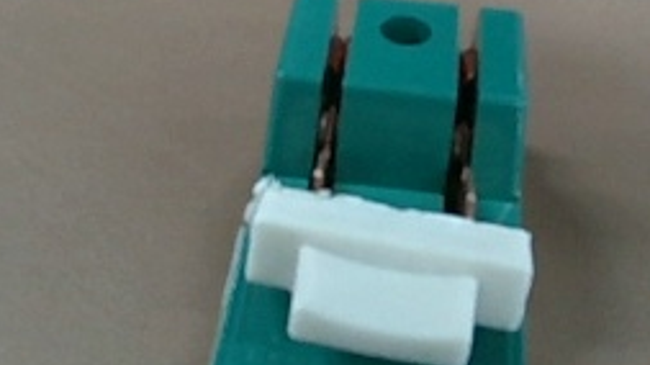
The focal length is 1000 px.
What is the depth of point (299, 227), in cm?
13.3
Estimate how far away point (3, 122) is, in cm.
22.0
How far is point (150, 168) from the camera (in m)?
0.211
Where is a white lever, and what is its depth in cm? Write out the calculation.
Pixel: (389, 278)
Endpoints: (247, 253), (525, 306)
Size in the image = sqrt((525 - 247)^2 + (306 - 253)^2) = 283 px
Actual size: about 3.8 cm
Distance from the camera = focal length * actual size / size in the image = 1000 * 3.8 / 283 = 13.4 cm
